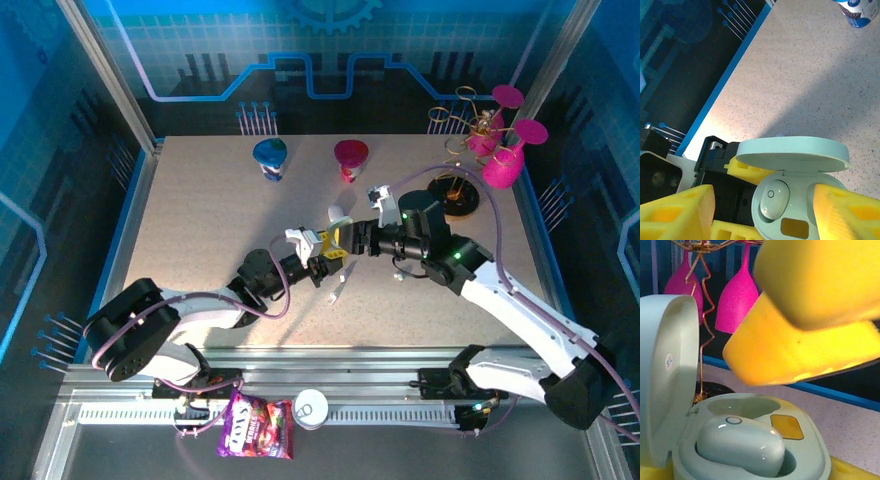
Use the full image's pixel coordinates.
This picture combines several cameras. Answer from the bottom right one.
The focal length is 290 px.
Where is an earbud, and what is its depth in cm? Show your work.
Pixel: (739, 444)
Edges: (700, 430), (784, 456)
Size in the image = sqrt((784 - 700)^2 + (456 - 430)^2) = 88 px
Actual size: about 2.1 cm
Distance = focal length * actual size / size in the image = 290 * 2.1 / 88 = 6.9 cm
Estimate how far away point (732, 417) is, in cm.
7.3
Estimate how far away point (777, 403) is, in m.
0.098
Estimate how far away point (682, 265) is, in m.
0.550
